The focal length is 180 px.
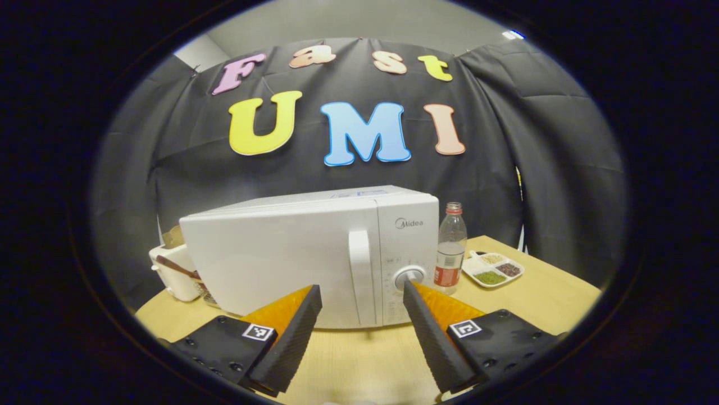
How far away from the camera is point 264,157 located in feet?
1.90

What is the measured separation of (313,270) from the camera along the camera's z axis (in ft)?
0.70

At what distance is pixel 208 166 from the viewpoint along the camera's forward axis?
518mm

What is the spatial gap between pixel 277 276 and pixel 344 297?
0.332 feet

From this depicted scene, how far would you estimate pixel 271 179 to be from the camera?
0.59 meters

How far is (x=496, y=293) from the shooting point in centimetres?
27.4

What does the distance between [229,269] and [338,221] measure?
20.3 centimetres

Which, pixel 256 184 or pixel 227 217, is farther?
pixel 256 184

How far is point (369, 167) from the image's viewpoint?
2.123 ft

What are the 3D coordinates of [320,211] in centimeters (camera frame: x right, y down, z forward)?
(-4.5, 0.9, 20.2)

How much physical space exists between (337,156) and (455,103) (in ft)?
2.35

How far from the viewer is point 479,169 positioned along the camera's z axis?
68.7cm

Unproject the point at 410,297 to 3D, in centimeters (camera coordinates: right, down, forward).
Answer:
(4.0, 8.1, 11.8)

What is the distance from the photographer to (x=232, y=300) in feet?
0.72

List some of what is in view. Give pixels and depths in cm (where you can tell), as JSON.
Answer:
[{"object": "clear bottle", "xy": [451, 247]}, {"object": "wooden table", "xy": [539, 292]}, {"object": "white microwave oven", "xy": [314, 253], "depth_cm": 21.1}, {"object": "toaster", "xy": [171, 270]}]

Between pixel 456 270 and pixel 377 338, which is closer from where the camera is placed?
pixel 377 338

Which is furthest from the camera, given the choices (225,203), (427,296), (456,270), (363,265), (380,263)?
(225,203)

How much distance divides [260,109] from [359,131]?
1.448 ft
